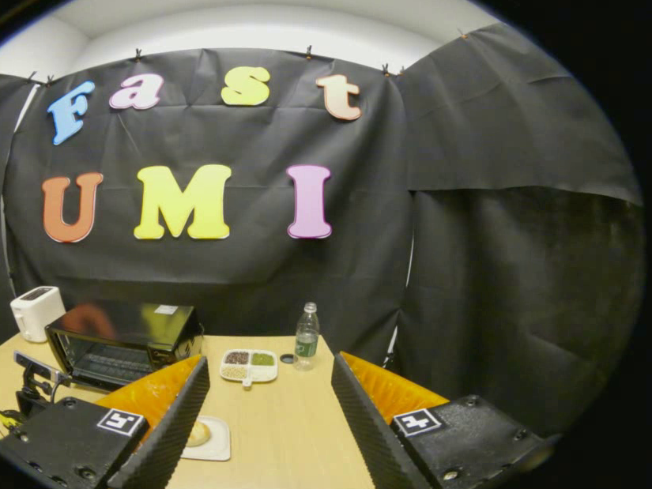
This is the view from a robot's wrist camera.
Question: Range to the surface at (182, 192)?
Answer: approximately 78.4 centimetres

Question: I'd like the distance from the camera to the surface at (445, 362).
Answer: approximately 76.2 centimetres

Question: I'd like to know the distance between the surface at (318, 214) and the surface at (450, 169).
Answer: approximately 54.0 centimetres

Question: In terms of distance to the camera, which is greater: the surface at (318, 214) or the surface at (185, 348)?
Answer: the surface at (318, 214)

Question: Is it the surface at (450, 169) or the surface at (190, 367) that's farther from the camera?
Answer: the surface at (450, 169)

